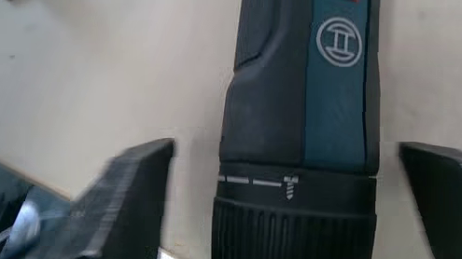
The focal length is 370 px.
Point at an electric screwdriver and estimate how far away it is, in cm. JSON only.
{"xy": [294, 216], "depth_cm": 8.1}
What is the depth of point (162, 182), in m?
0.097
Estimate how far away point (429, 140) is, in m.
0.106
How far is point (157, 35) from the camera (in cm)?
12.6
